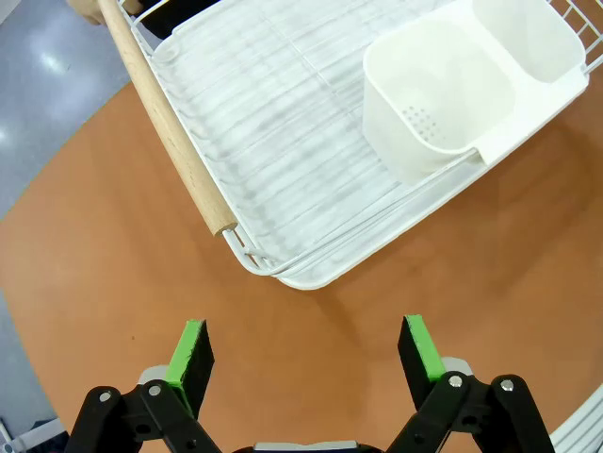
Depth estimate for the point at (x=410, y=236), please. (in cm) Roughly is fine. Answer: 28 cm
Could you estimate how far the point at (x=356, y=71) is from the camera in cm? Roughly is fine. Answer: 31 cm
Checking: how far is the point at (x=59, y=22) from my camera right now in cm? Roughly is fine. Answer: 123 cm
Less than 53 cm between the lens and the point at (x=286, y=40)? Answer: yes
